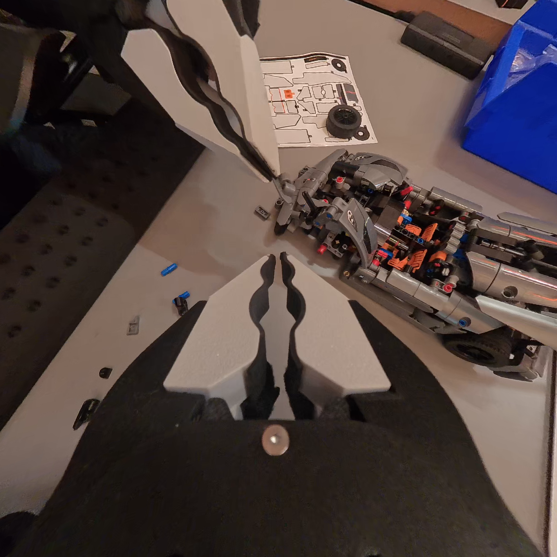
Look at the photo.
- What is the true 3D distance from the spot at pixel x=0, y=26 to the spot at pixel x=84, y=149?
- 8.5 cm.
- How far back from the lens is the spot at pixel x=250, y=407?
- 19.7 cm.
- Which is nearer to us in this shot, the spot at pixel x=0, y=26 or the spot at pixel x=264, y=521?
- The spot at pixel x=264, y=521.
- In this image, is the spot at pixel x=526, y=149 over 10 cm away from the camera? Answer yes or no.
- Yes.
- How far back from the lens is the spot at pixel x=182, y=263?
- 23.1 cm.
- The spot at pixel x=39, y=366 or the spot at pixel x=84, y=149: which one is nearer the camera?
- The spot at pixel x=39, y=366.
